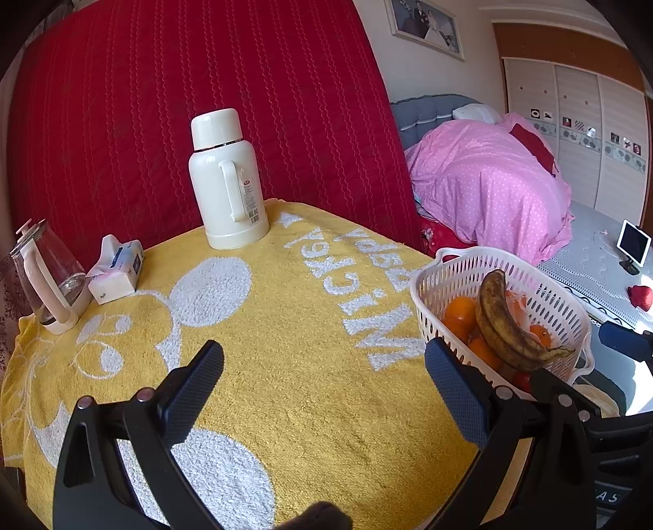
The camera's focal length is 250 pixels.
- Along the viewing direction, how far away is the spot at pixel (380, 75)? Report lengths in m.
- The estimated depth of the spot at pixel (380, 75) from the camera is 0.930 m.
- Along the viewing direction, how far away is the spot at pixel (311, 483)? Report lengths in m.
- The estimated depth of the spot at pixel (311, 483) from the camera is 0.129 m.
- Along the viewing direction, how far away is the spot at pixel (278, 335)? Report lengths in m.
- The estimated depth of the spot at pixel (278, 335) from the camera is 0.255 m.
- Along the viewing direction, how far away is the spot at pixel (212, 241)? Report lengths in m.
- The estimated depth of the spot at pixel (212, 241) from the camera is 0.429 m.
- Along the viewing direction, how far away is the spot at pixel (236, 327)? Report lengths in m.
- The estimated depth of the spot at pixel (236, 327) from the camera is 0.268 m.
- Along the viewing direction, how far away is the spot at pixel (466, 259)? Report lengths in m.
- The estimated depth of the spot at pixel (466, 259) from the camera is 0.232 m.
